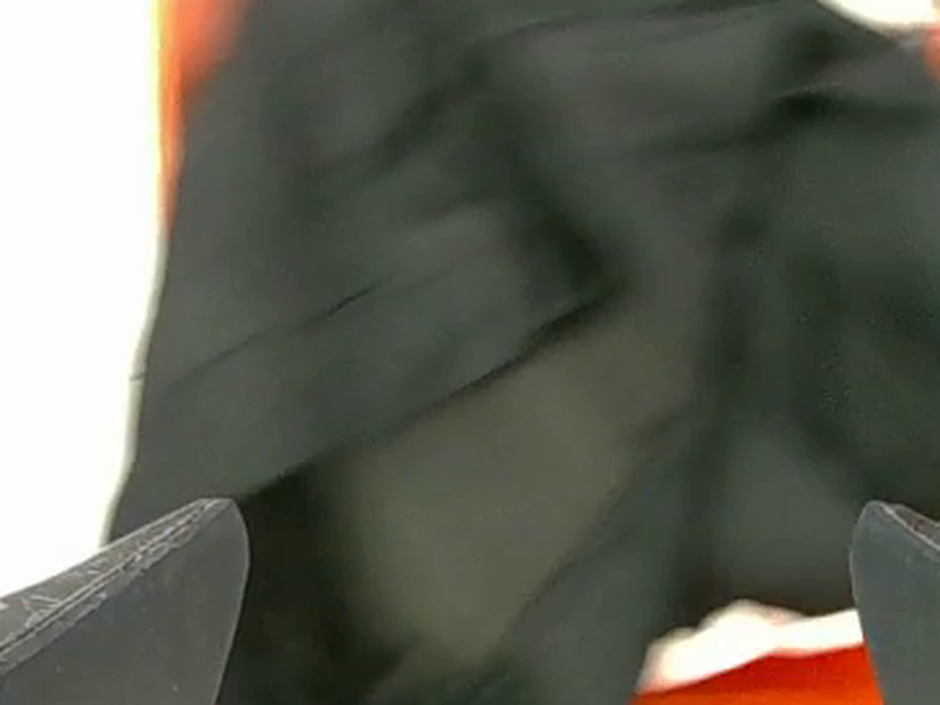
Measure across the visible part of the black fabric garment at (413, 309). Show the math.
Real span ≈ 25.8 cm
Edge pixels: (126, 482), (872, 34)
Span in pixels = sqrt((872 - 126)^2 + (482 - 34)^2) = 870 px
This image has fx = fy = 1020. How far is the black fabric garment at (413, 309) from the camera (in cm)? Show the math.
Distance = focal length * real span / span in pixels = 1020 * 25.8 / 870 = 30.2 cm
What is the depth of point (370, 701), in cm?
31.1
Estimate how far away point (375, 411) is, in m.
0.30
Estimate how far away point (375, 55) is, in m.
0.32
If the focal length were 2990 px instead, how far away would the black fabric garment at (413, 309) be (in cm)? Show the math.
Distance = focal length * real span / span in pixels = 2990 * 25.8 / 870 = 88.7 cm
